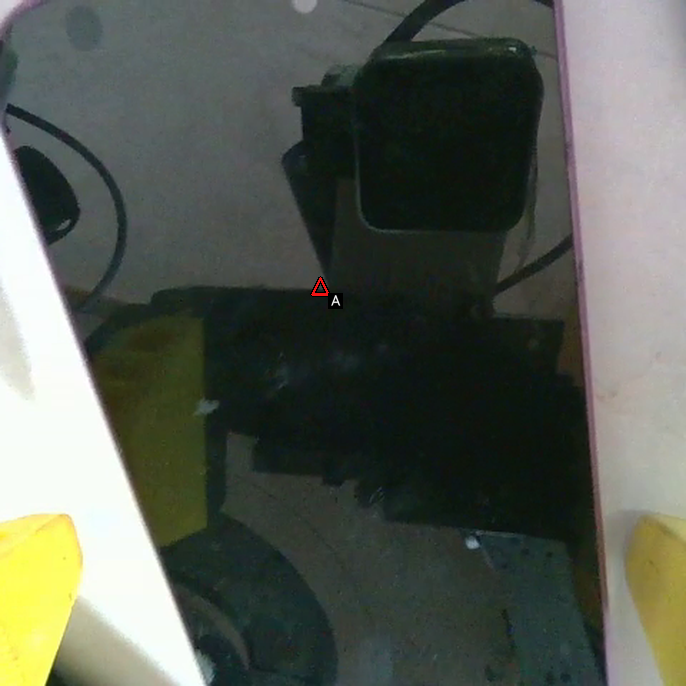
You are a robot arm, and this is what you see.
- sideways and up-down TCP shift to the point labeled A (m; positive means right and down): (-0.005, -0.041)
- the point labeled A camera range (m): 0.087
